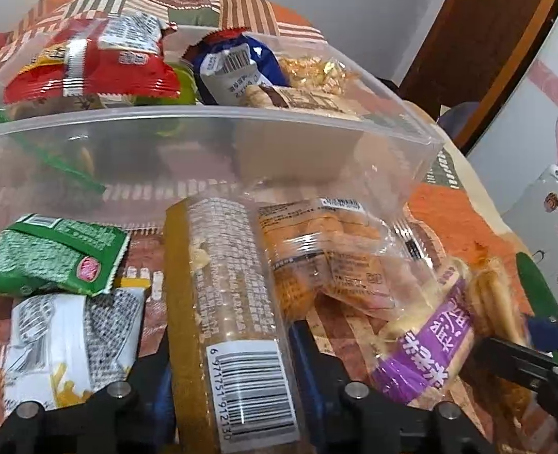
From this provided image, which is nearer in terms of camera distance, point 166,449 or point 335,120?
point 166,449

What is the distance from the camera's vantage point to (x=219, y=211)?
112 millimetres

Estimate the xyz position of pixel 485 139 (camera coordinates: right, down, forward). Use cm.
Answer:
(88.6, -38.1, 110.6)

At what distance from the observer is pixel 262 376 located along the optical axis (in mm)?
78

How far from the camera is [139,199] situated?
13.8 cm

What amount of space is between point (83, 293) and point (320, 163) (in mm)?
122

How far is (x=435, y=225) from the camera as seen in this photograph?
0.777 ft

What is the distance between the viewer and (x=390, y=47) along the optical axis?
189.5 centimetres

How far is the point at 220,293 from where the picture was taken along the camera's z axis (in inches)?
3.60

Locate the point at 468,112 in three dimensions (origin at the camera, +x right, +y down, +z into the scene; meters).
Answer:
(1.053, -0.631, 1.433)

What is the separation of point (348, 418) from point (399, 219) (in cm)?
18.4

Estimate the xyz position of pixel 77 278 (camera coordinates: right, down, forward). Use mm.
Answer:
(-73, 18, 98)

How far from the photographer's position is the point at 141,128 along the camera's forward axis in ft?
0.36

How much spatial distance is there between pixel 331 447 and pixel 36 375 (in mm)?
95

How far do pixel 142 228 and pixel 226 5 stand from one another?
61.8 centimetres

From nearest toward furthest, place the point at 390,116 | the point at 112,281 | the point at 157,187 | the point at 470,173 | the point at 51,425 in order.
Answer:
1. the point at 51,425
2. the point at 112,281
3. the point at 157,187
4. the point at 390,116
5. the point at 470,173

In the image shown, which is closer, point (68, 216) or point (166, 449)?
point (166, 449)

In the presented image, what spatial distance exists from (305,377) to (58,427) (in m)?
0.07

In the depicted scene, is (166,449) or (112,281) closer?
(166,449)

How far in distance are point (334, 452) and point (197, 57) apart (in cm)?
21.2

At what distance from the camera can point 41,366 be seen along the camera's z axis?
3.01 inches

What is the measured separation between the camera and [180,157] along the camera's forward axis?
0.13 m

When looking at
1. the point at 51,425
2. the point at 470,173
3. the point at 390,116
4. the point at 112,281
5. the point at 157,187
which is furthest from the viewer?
the point at 470,173
